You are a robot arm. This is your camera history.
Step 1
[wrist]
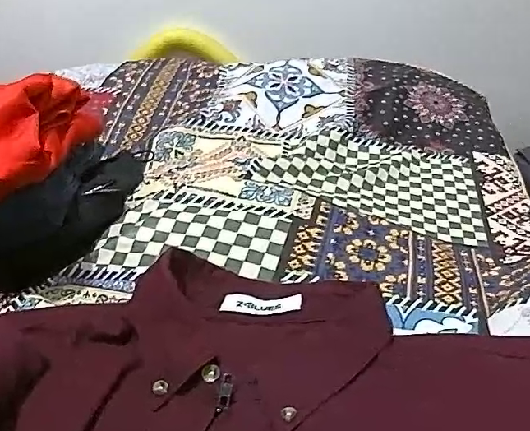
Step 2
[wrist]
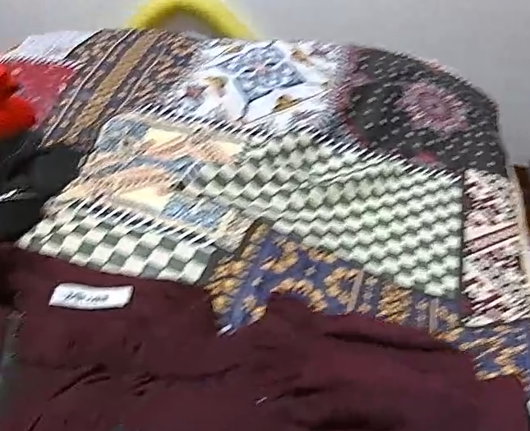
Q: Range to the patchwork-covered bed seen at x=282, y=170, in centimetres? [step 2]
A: 52.1
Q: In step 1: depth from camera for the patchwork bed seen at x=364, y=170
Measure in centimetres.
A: 59.6
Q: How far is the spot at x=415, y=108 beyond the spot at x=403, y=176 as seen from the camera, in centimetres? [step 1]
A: 11.0
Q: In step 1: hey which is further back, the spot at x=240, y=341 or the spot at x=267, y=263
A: spot at x=267, y=263
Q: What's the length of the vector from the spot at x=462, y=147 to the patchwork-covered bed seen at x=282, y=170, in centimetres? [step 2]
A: 25.1
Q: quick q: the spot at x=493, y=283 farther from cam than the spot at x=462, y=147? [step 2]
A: Nope.
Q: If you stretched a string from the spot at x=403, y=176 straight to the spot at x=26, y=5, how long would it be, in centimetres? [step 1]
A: 132.4
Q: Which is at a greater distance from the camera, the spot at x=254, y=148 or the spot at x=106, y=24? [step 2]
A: spot at x=106, y=24
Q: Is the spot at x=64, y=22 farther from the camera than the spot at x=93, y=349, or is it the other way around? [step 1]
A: spot at x=64, y=22
